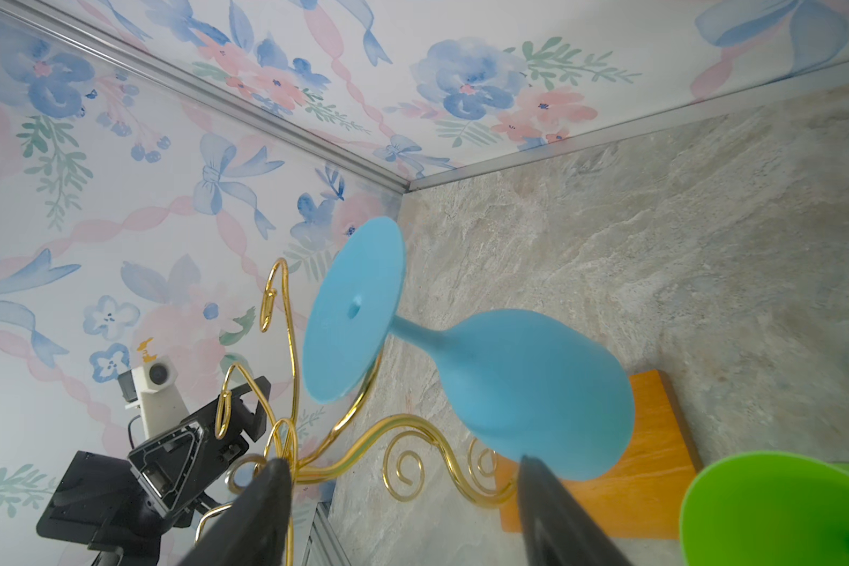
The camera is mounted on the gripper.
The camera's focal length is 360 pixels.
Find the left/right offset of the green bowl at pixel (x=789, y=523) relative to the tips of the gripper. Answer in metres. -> That's 0.211 metres to the right.
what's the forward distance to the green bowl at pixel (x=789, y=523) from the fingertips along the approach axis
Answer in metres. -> 0.053 metres in the pointing direction.
